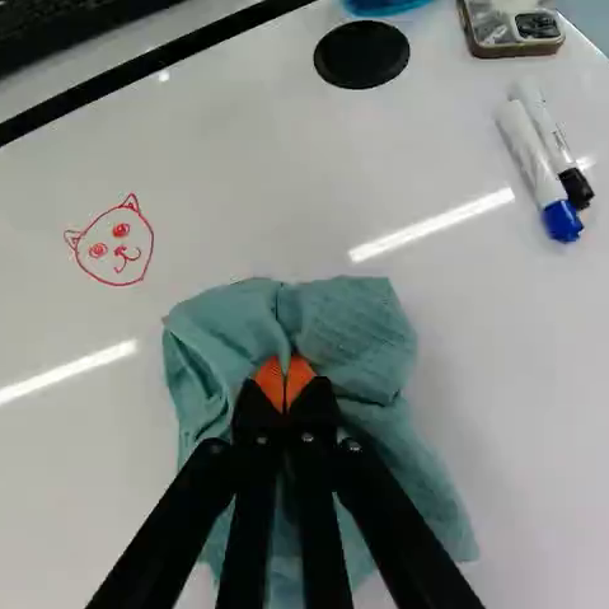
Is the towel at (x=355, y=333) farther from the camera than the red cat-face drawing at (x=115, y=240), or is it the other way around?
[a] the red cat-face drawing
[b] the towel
a
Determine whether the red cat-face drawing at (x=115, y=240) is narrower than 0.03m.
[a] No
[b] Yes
a
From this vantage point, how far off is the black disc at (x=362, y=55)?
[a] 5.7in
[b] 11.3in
b
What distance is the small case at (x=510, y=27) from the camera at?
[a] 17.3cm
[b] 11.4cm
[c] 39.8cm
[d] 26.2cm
d
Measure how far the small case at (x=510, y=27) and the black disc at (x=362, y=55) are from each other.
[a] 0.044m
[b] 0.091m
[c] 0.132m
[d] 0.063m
c
